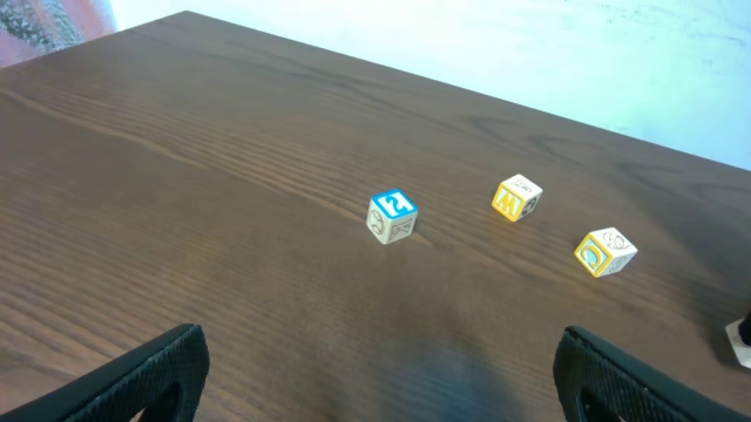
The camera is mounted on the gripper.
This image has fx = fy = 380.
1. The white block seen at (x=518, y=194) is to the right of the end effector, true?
Yes
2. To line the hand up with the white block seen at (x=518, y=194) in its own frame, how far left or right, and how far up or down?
Right 5.1 inches, down 2.7 inches
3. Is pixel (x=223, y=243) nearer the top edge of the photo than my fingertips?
Yes
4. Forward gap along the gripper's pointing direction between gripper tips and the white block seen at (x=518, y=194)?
10.0 inches
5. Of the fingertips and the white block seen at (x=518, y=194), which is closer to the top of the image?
The white block seen at (x=518, y=194)
